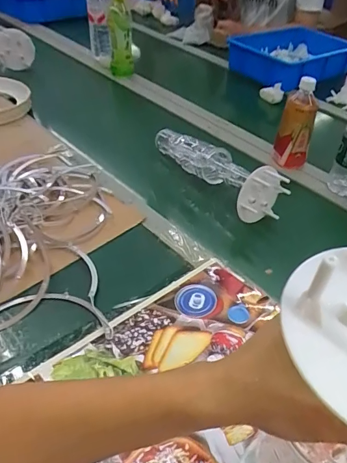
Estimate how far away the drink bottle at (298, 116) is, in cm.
83.7
